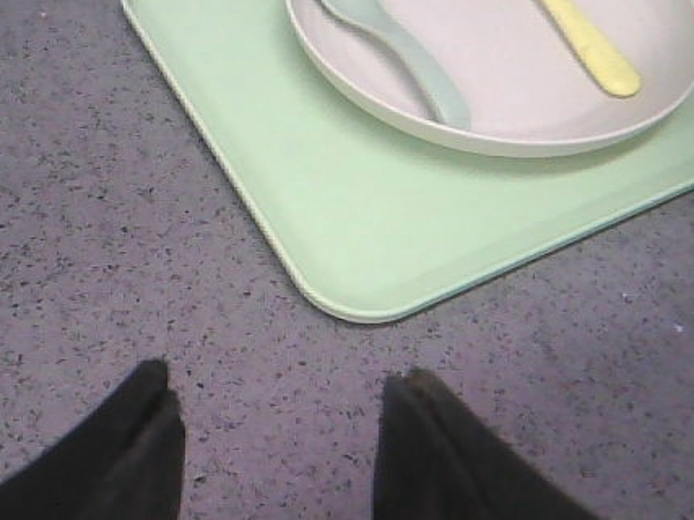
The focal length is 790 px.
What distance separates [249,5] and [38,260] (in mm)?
198

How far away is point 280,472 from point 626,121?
0.804 ft

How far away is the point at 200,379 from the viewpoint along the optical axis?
307 millimetres

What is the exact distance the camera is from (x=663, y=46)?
436 mm

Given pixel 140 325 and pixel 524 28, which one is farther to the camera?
pixel 524 28

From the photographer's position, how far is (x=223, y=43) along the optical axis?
42.3 cm

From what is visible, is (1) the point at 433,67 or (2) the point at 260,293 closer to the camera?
(2) the point at 260,293

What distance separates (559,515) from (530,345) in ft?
0.85

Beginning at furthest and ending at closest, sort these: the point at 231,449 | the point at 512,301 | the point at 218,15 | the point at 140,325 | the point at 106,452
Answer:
the point at 218,15
the point at 512,301
the point at 140,325
the point at 231,449
the point at 106,452

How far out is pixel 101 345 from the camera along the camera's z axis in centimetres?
31.0

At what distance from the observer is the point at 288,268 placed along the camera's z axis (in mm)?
329

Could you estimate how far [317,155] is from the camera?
1.251 feet

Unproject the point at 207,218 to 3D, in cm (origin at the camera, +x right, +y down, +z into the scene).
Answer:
(-6.3, -1.9, 35.4)

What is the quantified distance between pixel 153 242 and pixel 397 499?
25.1 centimetres

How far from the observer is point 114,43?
0.42 meters

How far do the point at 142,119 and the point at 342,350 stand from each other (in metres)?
0.16

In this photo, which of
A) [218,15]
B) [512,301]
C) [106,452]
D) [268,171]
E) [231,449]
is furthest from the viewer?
[218,15]

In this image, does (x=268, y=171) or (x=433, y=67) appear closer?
(x=268, y=171)

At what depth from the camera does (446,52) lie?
434 mm

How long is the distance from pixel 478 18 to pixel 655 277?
181 mm

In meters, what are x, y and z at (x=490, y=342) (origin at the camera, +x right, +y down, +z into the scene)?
(0.058, 0.034, 0.333)

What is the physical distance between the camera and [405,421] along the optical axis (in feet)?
0.36

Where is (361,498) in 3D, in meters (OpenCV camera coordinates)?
(0.005, 0.084, 0.287)
